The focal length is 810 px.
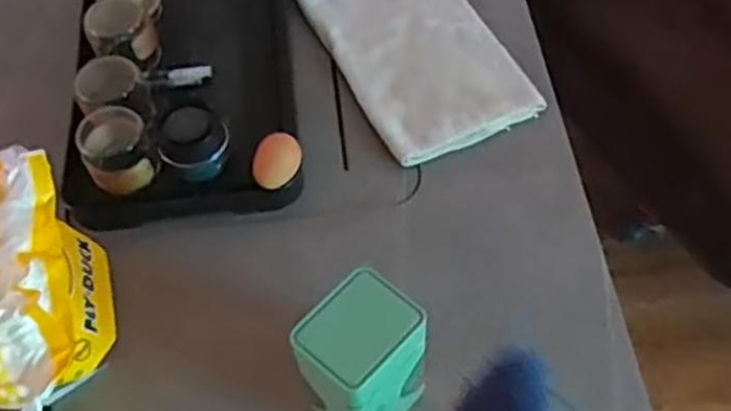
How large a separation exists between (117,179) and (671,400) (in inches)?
47.82

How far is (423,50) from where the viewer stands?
0.963 metres

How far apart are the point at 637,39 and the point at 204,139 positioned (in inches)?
38.93

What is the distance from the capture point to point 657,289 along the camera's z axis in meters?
1.666

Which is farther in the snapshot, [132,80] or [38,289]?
[132,80]

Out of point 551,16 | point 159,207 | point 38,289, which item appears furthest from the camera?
point 551,16

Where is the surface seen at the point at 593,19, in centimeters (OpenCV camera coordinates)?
(43.2, -35.2, 151.5)

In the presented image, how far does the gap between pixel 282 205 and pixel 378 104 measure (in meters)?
0.165

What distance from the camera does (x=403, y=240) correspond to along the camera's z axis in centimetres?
81.9

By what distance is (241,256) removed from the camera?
2.734 ft

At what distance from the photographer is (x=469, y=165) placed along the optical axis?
86.6cm

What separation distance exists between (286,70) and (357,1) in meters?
0.144

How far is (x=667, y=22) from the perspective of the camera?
58.19 inches

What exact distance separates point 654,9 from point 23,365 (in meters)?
1.256

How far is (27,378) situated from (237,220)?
0.903 ft

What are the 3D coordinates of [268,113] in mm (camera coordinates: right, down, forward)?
(-104, -99, 886)

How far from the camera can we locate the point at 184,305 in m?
0.797

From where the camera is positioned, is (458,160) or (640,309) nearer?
(458,160)

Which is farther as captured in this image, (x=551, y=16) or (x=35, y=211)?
(x=551, y=16)

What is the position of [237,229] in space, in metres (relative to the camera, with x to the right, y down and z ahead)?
(-0.131, 0.025, 0.849)

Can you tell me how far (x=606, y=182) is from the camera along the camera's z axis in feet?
5.229

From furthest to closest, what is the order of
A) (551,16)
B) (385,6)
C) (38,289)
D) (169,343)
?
(551,16)
(385,6)
(169,343)
(38,289)

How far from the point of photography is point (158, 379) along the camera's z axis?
2.475ft
